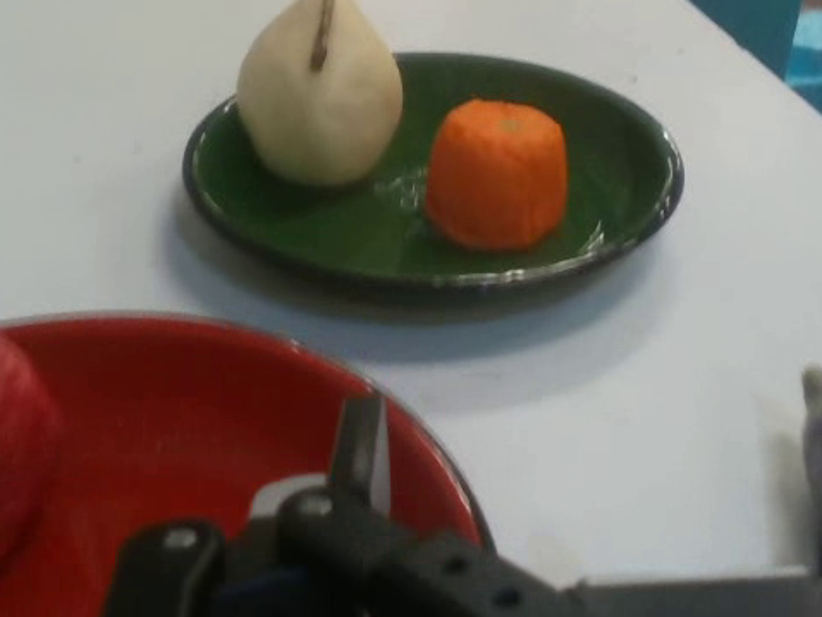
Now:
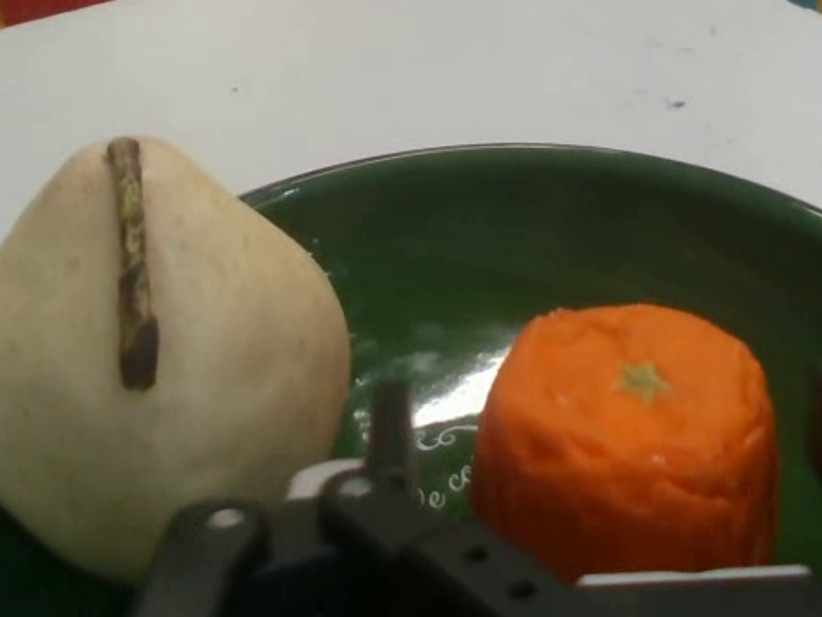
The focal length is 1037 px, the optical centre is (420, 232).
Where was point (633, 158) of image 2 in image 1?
[573, 77]
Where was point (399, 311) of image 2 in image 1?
[437, 126]
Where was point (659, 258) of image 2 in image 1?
[569, 125]
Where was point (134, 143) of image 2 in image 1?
out of view
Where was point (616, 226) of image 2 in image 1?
[555, 107]
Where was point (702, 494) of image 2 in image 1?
[511, 157]
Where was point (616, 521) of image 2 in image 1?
[476, 159]
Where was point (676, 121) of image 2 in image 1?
[630, 87]
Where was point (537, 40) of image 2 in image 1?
[577, 36]
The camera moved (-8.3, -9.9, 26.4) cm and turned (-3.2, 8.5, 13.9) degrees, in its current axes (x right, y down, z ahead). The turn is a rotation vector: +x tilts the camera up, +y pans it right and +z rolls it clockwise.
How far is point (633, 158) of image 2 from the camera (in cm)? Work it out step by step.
Match in image 1: (573, 77)
Lens distortion: small
With the camera's turn undone = (573, 77) rotated by (3.2, -8.5, -13.9) degrees = (372, 5)
Shift in x = 372 - 633 = -261 px
Pixels from centre = 372 - 420 = -48 px
Depth = (focal length * move right - pixels from centre * move ahead) / shift = (1037 * (-8.3) - (-48) * 26.4) / (-261) = (-8607.1 - (-1267.2)) / (-261) = -7339.9 / (-261) = 28.1 cm
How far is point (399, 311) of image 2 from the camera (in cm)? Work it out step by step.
Match in image 1: (437, 126)
Lens distortion: small
With the camera's turn undone = (437, 126) rotated by (3.2, -8.5, -13.9) degrees = (250, 84)
Shift in y = 84 - 311 = -227 px
Pixels from centre = 84 - 232 = -148 px
Depth = (focal length * move down - pixels from centre * move ahead) / shift = (1037 * (-9.9) - (-148) * 26.4) / (-227) = (-10266.3 - (-3907.2)) / (-227) = -6359.1 / (-227) = 28.0 cm
